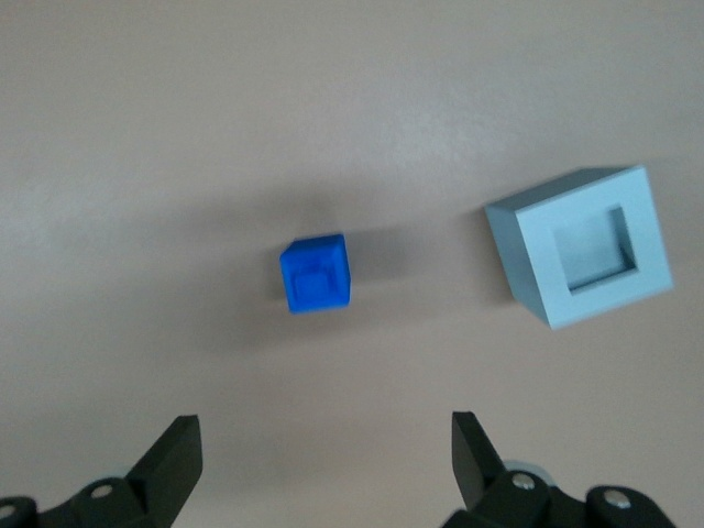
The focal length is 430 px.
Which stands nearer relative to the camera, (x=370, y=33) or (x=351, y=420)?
(x=370, y=33)

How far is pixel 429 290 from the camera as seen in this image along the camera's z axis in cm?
38.1

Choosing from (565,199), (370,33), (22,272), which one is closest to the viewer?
(565,199)

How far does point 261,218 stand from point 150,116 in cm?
12.5

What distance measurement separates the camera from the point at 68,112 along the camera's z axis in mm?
352

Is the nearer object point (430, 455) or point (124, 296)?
point (124, 296)

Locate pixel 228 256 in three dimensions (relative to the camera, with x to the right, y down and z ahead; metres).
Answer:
(-0.114, -0.007, 0.376)

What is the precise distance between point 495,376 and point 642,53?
0.300m

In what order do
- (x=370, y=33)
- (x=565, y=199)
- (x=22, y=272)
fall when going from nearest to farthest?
(x=565, y=199) → (x=370, y=33) → (x=22, y=272)

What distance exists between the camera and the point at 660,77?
34.6 centimetres

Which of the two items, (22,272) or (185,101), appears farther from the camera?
(22,272)

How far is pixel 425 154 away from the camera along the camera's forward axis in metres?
0.359

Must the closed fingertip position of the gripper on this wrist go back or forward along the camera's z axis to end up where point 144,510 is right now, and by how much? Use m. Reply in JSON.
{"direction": "back", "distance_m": 0.051}

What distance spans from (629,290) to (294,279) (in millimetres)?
237

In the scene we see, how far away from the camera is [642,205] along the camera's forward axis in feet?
0.937

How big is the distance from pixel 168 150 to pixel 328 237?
0.507ft

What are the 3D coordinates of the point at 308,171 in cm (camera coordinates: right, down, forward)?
(-4.1, -8.0, 36.3)

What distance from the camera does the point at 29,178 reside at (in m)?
0.361

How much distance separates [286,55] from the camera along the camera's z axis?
1.132 feet

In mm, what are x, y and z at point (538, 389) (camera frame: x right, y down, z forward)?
(170, 117, 394)

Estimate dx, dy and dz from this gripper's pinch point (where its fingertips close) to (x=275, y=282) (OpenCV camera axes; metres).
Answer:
(-0.063, -0.038, 0.226)

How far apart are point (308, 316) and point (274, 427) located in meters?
0.116

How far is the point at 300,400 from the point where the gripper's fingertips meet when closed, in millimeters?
261

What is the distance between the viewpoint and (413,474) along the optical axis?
409 mm

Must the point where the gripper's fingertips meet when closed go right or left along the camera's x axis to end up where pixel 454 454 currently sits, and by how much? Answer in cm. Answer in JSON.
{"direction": "right", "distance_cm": 4.1}

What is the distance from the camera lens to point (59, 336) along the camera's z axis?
0.385 metres

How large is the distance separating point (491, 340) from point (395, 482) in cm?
16.8
